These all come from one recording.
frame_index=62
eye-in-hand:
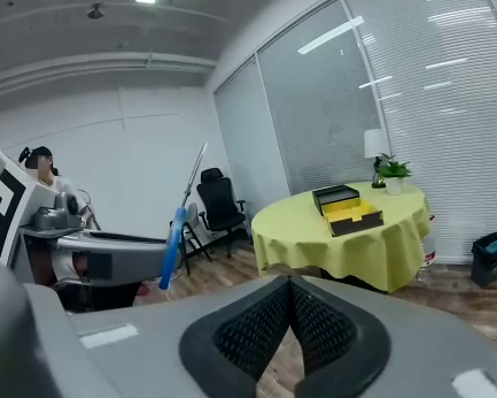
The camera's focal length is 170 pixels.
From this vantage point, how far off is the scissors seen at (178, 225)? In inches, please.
6.4 inches

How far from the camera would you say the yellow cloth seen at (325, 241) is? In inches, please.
21.3 inches

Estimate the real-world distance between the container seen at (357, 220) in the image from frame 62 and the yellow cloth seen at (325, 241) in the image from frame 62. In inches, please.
5.2 inches

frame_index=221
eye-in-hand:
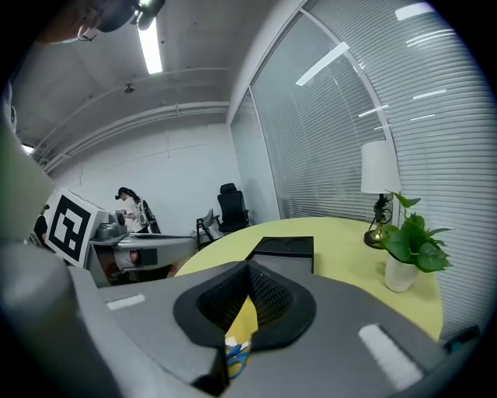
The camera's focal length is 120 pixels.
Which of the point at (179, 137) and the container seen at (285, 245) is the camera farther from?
The point at (179, 137)

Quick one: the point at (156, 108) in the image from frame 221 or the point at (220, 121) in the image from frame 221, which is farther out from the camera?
The point at (220, 121) in the image from frame 221

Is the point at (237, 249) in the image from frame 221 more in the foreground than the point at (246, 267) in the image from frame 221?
No

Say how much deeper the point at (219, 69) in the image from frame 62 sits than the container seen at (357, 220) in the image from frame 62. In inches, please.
67.6 inches

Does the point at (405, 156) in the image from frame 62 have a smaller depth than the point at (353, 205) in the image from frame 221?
No

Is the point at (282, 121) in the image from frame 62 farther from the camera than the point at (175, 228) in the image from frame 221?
No

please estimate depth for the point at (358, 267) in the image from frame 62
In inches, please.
20.0 inches

